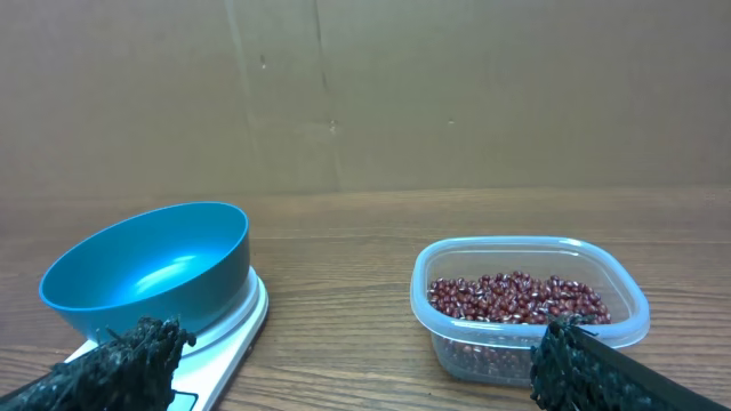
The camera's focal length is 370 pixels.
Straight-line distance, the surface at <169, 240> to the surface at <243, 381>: 18 centimetres.
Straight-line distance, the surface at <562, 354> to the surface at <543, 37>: 53 centimetres.
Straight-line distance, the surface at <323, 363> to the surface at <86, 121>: 68 centimetres.
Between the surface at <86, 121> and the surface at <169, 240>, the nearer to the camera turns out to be the surface at <169, 240>.
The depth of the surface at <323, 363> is 32 centimetres.
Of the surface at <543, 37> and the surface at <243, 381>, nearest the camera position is the surface at <243, 381>.
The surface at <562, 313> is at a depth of 28 centimetres.
